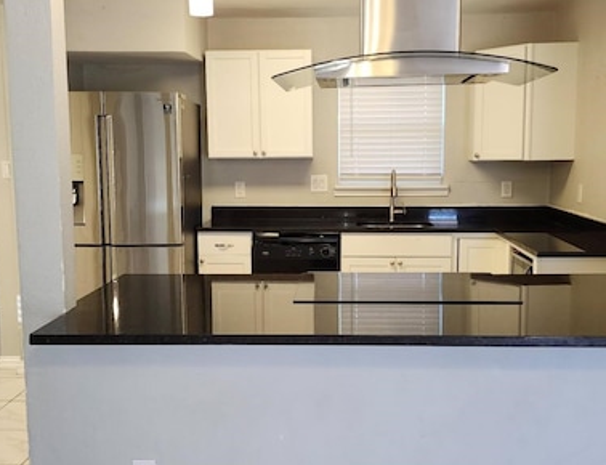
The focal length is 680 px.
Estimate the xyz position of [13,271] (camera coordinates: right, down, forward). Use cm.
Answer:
(-183, 25, 429)

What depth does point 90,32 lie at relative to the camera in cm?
417

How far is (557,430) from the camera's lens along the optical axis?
2.05 m

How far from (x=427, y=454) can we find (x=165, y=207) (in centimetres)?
261

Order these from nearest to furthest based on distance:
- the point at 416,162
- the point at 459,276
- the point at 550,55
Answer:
the point at 459,276, the point at 550,55, the point at 416,162

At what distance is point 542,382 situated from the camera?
204 centimetres

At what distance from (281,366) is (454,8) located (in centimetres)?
133

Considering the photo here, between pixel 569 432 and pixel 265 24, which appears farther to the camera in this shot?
pixel 265 24

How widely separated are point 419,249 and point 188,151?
1662 mm

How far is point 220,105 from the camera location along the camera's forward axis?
15.4 ft

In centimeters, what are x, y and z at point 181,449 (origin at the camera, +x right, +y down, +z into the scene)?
(-38, 68, 211)

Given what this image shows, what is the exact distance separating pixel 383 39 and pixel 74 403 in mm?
1573

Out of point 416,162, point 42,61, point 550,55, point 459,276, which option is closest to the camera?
point 42,61

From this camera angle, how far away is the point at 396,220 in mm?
4998

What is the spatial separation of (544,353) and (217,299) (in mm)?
1095

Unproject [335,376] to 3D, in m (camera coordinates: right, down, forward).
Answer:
(0.10, 0.44, 2.07)

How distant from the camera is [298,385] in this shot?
2.07 meters

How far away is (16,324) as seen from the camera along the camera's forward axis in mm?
4408

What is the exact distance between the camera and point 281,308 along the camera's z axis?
2.27m

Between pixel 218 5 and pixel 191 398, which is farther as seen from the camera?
pixel 218 5

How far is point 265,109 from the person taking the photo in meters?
4.70

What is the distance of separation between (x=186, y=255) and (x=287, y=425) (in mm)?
2486
